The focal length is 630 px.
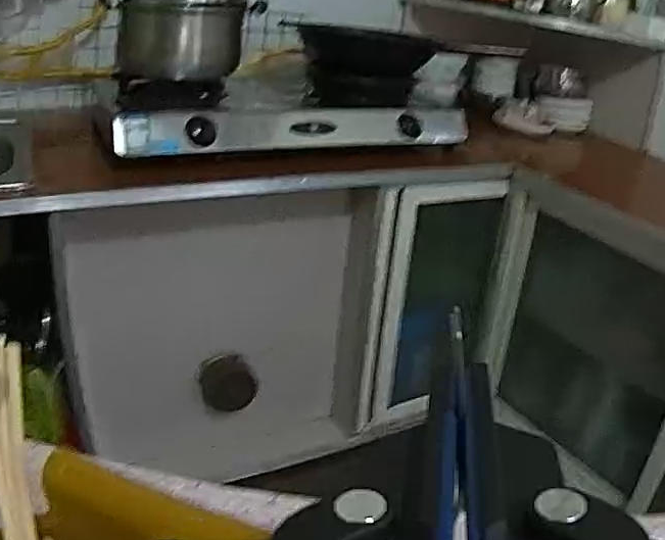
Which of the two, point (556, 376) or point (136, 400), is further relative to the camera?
point (556, 376)

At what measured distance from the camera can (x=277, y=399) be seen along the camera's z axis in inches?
52.95

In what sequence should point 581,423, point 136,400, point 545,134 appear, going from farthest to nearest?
point 545,134, point 581,423, point 136,400

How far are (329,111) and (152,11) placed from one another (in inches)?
14.75

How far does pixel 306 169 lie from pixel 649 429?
0.827 m

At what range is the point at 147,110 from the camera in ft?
3.209

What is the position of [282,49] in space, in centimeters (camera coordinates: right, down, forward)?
(-13.8, -54.4, 150.4)

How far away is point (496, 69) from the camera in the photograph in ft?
5.559

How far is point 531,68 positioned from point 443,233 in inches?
33.24

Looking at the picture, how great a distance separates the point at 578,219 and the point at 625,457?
511 millimetres

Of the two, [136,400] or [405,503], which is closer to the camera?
[405,503]

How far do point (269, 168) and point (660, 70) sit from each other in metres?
1.163

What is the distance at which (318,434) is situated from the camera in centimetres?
141.4

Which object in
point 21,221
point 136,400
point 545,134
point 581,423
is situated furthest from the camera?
point 545,134

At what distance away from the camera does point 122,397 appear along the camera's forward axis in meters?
1.130

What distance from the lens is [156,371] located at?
1156mm

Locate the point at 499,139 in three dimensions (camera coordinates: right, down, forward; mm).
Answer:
(404, -320, 1478)

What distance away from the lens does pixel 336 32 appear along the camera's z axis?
1.224 m

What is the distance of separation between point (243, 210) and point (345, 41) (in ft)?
1.358

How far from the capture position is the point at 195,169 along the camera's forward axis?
3.345 feet

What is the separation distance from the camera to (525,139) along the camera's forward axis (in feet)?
4.990

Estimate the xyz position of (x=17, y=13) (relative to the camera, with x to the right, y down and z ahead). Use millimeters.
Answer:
(-713, -526, 1170)

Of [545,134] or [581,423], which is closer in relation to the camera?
[581,423]
